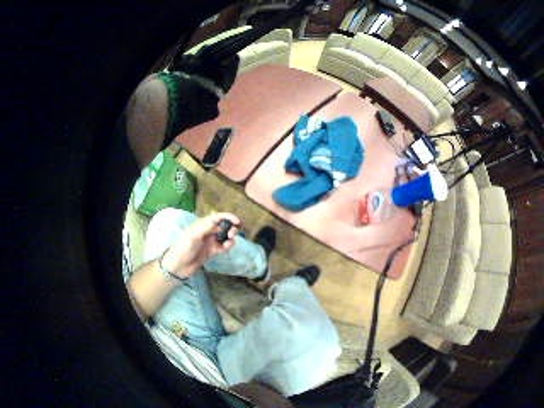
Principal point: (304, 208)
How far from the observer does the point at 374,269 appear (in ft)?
1.196

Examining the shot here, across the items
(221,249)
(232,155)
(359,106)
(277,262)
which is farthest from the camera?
(277,262)

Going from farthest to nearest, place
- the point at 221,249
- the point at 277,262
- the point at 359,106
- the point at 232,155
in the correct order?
1. the point at 277,262
2. the point at 359,106
3. the point at 232,155
4. the point at 221,249

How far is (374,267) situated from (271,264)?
3.270ft

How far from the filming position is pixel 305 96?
43.2 centimetres

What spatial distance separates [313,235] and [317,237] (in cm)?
1.1

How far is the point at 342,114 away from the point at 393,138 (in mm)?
282

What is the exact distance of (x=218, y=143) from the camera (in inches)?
13.62

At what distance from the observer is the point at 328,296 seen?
1.101 m

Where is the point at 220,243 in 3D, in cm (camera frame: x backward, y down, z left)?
(-22.7, 7.2, 17.1)

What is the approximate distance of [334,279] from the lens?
1.131m

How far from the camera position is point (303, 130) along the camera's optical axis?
0.384 meters

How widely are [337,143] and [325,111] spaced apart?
21.6 cm

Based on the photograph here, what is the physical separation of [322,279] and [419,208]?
103.4 centimetres

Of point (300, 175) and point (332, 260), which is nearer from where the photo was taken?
point (300, 175)

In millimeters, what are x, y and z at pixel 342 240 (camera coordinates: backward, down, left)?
(-367, 95, -113)

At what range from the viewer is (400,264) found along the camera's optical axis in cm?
38.7

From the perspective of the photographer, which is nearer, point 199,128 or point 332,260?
point 199,128

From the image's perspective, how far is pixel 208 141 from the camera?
352 mm

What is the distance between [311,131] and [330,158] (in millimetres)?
123

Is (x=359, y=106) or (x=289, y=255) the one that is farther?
(x=289, y=255)

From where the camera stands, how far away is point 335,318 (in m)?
1.056

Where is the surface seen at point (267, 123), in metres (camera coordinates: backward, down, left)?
(-0.382, -0.295, 0.126)
